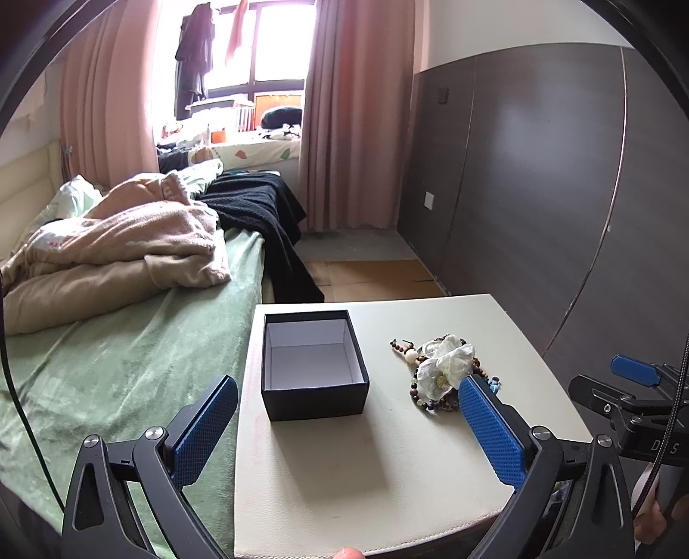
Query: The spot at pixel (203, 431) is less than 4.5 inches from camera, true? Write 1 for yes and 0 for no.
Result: 1
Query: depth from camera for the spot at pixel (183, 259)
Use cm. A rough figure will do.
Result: It's 43 centimeters away.
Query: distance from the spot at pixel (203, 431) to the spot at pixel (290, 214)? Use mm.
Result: Around 1224 millimeters, point to point.
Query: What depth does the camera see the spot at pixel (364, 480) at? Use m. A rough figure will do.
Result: 0.21 meters.
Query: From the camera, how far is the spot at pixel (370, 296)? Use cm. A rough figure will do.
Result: It's about 123 centimeters away.
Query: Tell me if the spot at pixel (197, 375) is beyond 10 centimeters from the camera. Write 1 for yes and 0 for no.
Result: 1
